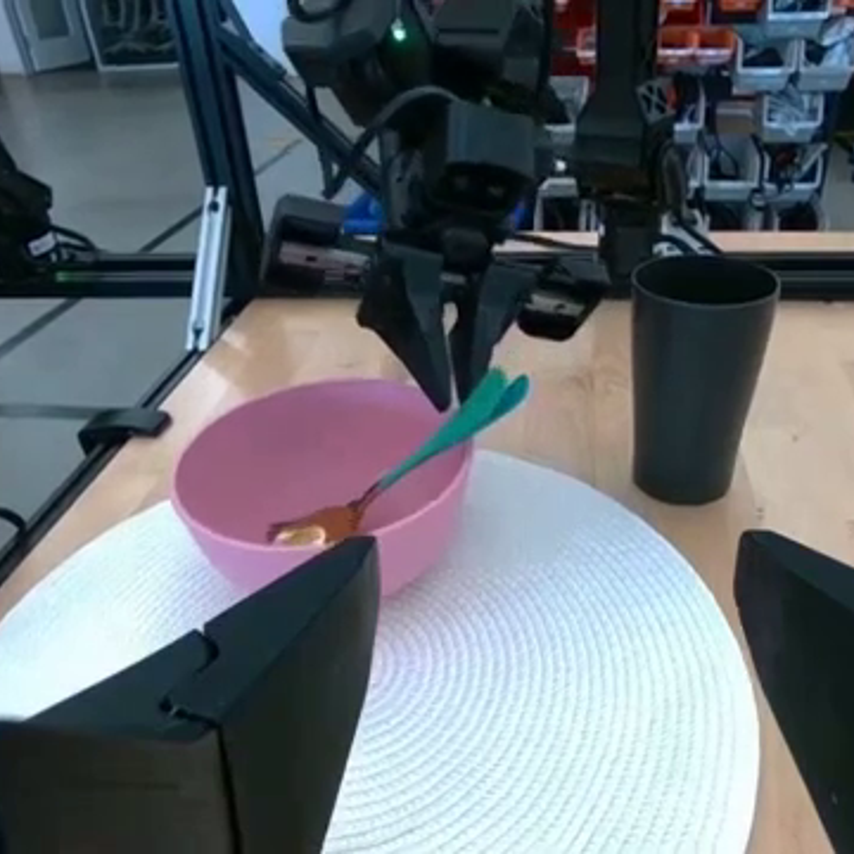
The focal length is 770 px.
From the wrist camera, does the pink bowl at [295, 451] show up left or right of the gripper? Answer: Left.
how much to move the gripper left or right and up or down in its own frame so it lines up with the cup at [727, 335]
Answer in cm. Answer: 11.6 cm to the right / 3.7 cm down.
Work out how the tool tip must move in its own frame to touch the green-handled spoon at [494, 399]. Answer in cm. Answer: 0.3 cm to the left / 6.2 cm down / 25.9 cm forward.
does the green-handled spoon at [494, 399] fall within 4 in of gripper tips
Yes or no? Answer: No.
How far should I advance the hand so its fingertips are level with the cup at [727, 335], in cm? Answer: ~28.9 cm.
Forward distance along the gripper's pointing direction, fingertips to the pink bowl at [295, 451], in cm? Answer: ~30.9 cm.
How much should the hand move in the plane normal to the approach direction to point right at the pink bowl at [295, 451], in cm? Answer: 11.5 cm to the left / 11.0 cm down.
